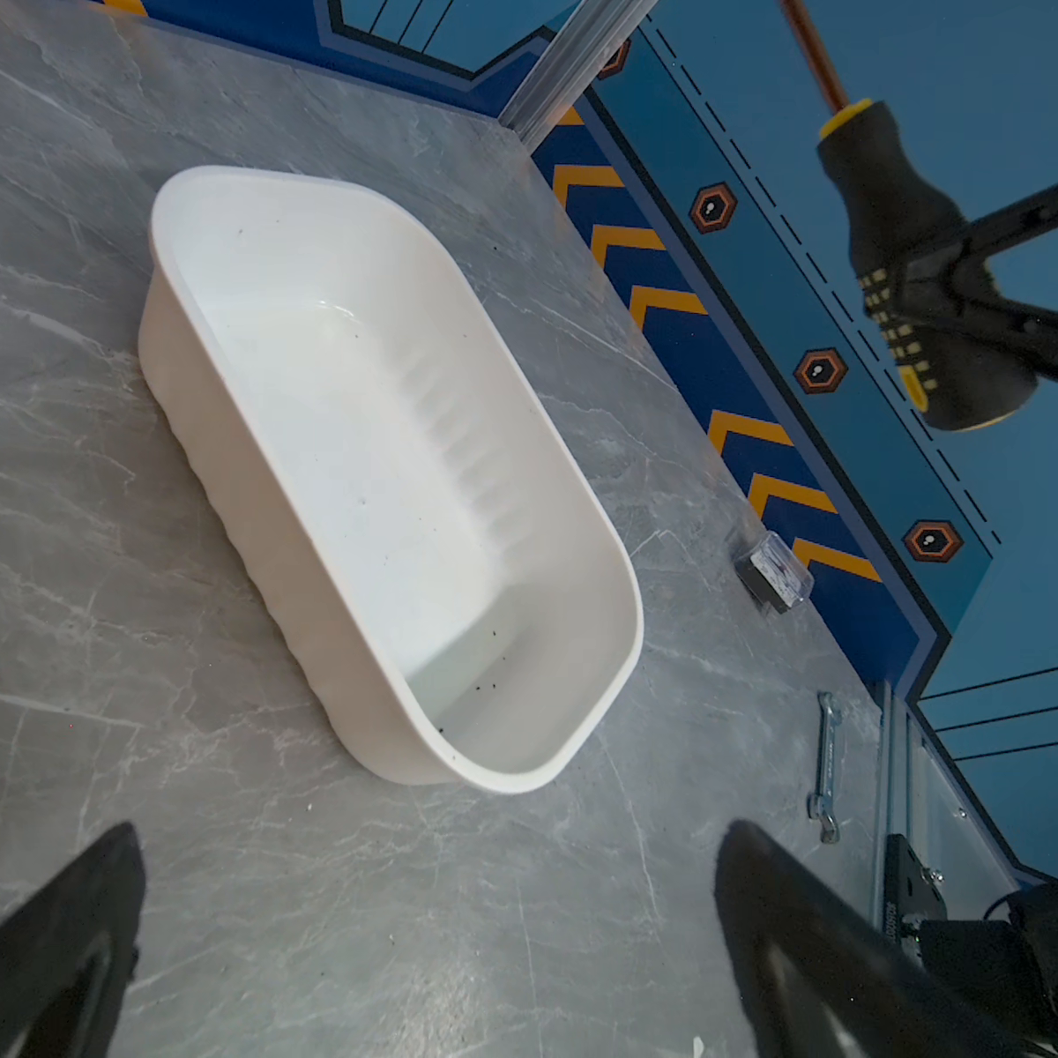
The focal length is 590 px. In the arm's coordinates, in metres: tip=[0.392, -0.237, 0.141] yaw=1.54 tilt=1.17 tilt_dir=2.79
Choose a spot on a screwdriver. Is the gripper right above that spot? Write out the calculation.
Screwdriver: pixel (970, 383)
Spot straight below the gripper: (182, 908)
Gap right in the picture ≈ 0.144 m
Gap up in the picture ≈ 0.122 m
Picture right, in the arm's axes = (cos(yaw), sin(yaw)) = (cos(1.54), sin(1.54)) = (0.031, 1.000)
Picture up, in the arm's axes = (-sin(yaw), cos(yaw)) = (-1.000, 0.031)
Move = gap right · picture right + gap up · picture up = 0.144 · (0.031, 1.000) + 0.122 · (-1.000, 0.031) = (-0.118, 0.148) m
New position = tip + move = (0.392, -0.237) + (-0.118, 0.148) = (0.274, -0.089) m
Distance to move = √((-0.118)² + 0.148²) = 0.189 m
Lined up (within 0.02 m)? 0.189 ≥ 0.02, so no
